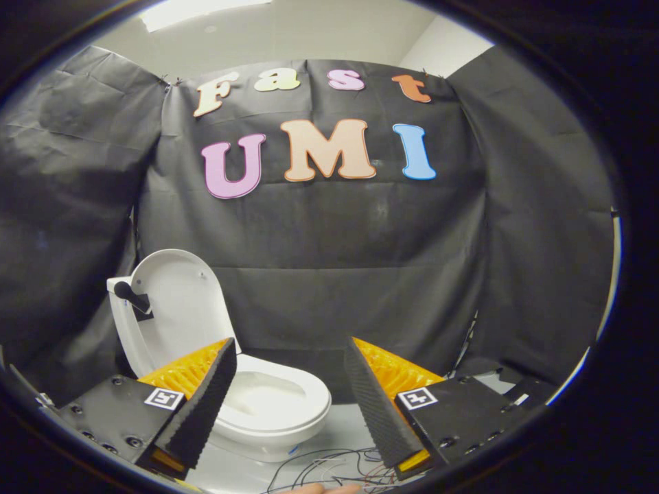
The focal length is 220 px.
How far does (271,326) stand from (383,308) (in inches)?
18.21

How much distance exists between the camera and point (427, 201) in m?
0.854

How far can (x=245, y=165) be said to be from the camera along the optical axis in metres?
0.802

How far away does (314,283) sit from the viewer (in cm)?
85.3

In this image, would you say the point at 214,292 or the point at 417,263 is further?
the point at 417,263

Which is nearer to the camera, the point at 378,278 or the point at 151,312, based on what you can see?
the point at 151,312

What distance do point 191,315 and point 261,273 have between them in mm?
342

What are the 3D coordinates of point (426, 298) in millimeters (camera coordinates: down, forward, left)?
(237, 865, -415)

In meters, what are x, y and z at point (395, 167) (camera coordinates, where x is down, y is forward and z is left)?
(-0.365, 0.837, -0.274)

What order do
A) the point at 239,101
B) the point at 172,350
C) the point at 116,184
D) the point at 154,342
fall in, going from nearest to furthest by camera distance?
the point at 154,342
the point at 172,350
the point at 116,184
the point at 239,101

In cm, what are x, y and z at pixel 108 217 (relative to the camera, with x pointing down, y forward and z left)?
(-14.6, 52.9, 81.0)

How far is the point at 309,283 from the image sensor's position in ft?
2.797

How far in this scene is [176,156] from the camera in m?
0.772

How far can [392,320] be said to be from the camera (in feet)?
2.824

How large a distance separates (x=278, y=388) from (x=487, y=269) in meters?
1.042

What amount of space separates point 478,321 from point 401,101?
4.189ft

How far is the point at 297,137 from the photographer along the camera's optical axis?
0.790m

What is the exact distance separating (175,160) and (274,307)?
873 millimetres

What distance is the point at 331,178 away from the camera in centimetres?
82.2

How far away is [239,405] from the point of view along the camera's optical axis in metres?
0.477

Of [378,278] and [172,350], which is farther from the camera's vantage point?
[378,278]

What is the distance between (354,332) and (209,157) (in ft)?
3.425

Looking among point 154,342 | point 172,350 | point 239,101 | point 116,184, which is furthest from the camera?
point 239,101
